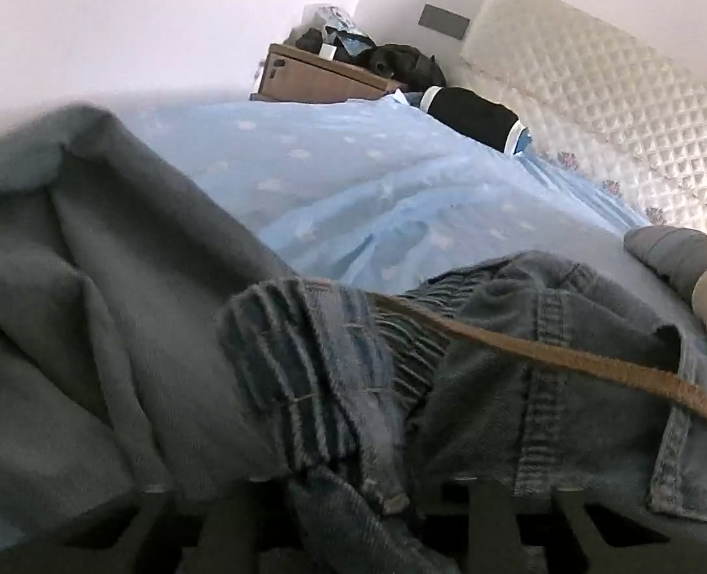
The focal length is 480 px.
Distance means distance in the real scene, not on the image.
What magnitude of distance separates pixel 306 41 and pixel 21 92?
35.61 inches

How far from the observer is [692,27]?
1.07 m

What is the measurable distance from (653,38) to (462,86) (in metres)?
0.66

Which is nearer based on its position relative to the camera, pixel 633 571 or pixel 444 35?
pixel 633 571

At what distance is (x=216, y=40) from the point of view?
1.14 meters

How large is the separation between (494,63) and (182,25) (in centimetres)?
92.9

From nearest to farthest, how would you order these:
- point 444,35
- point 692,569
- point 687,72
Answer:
point 692,569 < point 687,72 < point 444,35

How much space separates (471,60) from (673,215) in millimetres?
789

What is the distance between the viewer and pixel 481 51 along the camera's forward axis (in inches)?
54.66

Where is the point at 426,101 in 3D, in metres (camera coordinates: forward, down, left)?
(1.312, -0.536, -0.206)

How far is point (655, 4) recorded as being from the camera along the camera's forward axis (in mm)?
1107

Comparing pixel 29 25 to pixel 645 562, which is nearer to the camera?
pixel 645 562

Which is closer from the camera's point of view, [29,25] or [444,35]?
[29,25]

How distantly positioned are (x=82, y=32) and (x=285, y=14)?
2.184 feet

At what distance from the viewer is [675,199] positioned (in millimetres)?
1203

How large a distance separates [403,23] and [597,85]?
715 mm

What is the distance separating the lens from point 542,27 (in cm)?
126.9

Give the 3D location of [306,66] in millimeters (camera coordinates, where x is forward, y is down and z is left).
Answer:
(1377, -680, 145)

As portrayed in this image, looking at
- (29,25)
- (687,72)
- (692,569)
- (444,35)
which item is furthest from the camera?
(444,35)

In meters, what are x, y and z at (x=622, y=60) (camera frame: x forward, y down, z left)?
(1.180, -0.707, -0.793)

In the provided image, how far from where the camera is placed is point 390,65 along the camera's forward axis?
4.605 feet

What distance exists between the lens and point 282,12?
127.3 cm

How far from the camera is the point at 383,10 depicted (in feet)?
5.17
